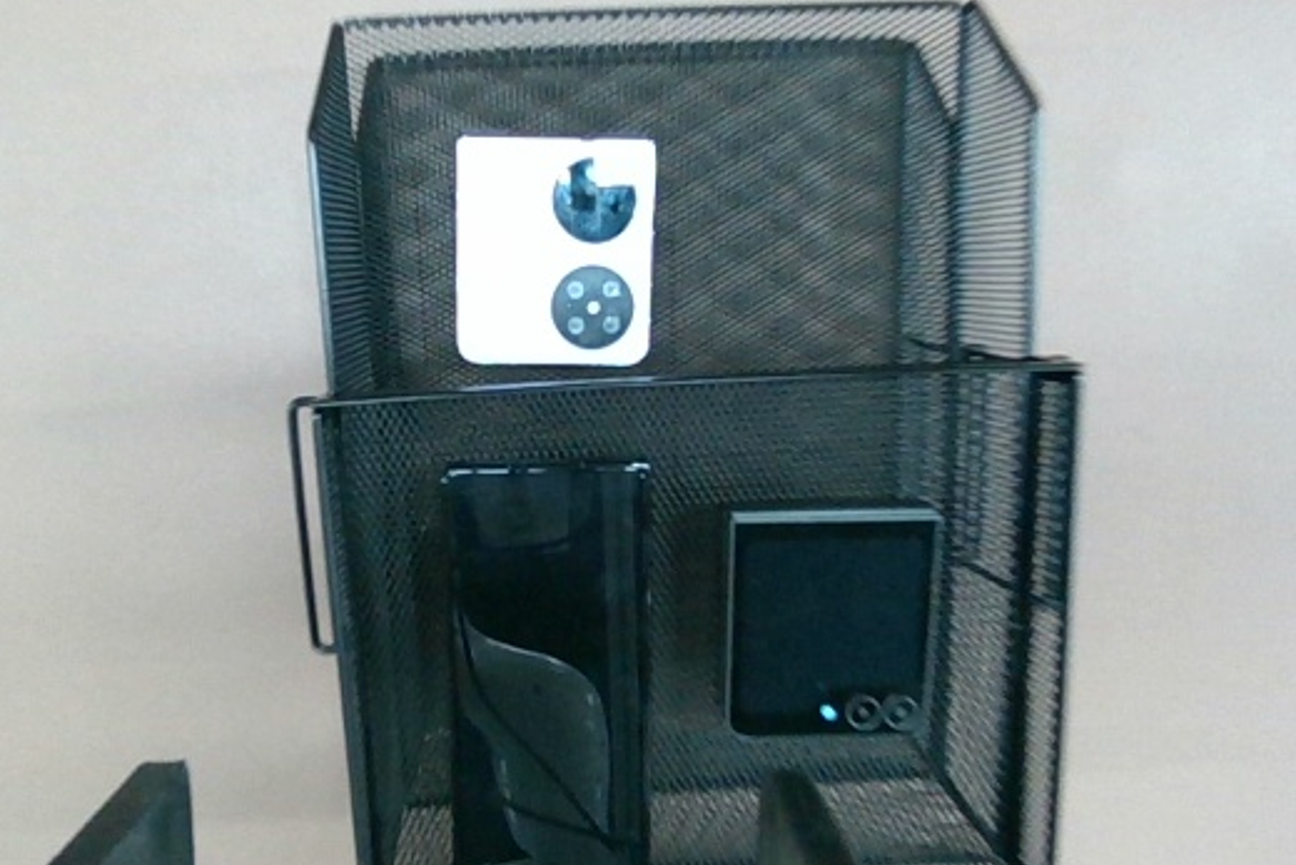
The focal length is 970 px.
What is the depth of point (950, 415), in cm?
40.4
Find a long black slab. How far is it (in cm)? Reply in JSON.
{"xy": [547, 674], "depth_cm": 34.1}
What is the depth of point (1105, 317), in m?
0.462
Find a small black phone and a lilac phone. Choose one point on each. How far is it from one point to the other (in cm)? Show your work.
Small black phone: at (836, 624), depth ≈ 33.5 cm
Lilac phone: at (557, 248), depth ≈ 36.4 cm
Offset across the image ≈ 16.7 cm
Depth offset = 36.4 − 33.5 = 2.9 cm
Total distance = √(offset across the image² + depth offset²) = √(16.7² + 2.9²) = 16.9 cm
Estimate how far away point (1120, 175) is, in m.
0.450
